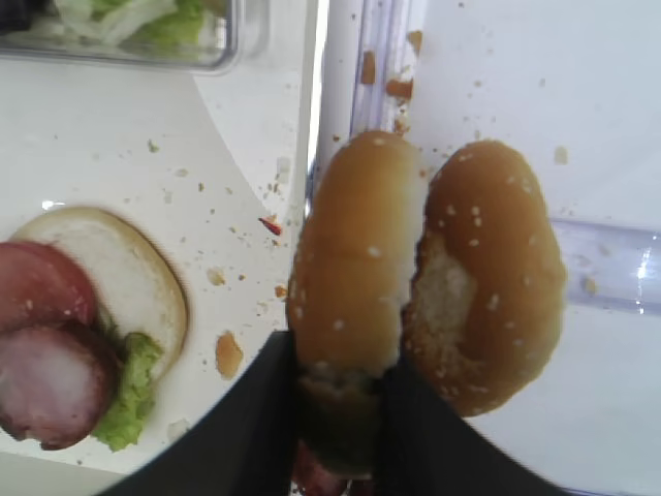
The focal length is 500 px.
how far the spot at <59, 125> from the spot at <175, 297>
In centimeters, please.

8.6 centimeters.

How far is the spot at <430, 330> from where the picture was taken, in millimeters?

149 millimeters.

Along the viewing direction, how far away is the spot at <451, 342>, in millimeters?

141 millimeters.

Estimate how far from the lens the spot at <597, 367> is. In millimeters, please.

218 millimeters.

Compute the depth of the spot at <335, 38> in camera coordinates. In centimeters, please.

18.9 centimeters.

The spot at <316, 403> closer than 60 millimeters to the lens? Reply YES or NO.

NO.

